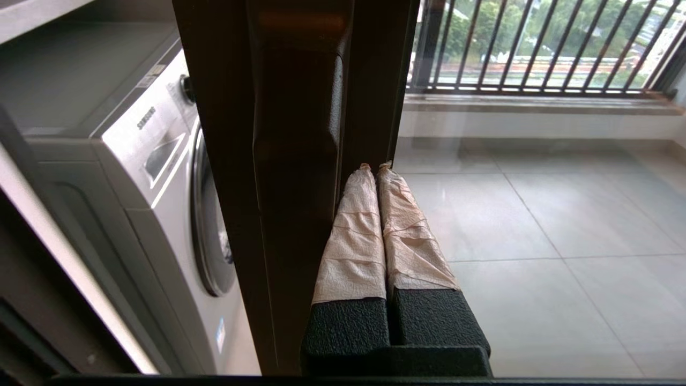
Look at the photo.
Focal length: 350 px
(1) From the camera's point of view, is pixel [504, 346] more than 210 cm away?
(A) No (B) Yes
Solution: A
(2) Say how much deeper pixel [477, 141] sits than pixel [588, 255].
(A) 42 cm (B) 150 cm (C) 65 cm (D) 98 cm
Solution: C
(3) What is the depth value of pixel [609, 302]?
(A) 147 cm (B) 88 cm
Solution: A
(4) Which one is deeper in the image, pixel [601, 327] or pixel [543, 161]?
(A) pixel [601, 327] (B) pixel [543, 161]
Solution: B
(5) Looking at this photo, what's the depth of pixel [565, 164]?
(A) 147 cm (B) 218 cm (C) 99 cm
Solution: B
